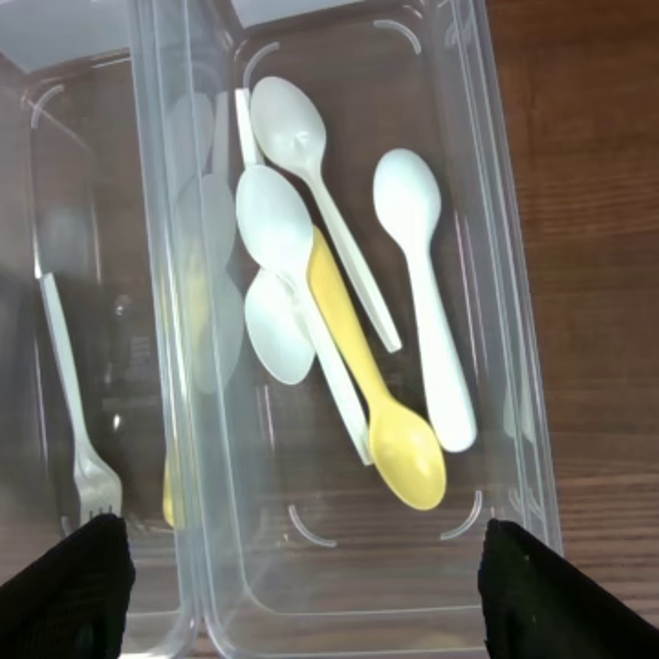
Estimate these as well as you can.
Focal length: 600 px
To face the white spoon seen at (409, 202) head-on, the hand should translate 5.3 centimetres right and 0.3 centimetres up.
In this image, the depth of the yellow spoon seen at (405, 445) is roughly 29.3 centimetres.
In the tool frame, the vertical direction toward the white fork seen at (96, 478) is down.
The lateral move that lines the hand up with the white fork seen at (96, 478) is 11.8 centimetres left.
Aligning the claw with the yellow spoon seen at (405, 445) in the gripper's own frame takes 4.9 centimetres right and 10.4 centimetres down.
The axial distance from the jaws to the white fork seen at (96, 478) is 19.6 centimetres.
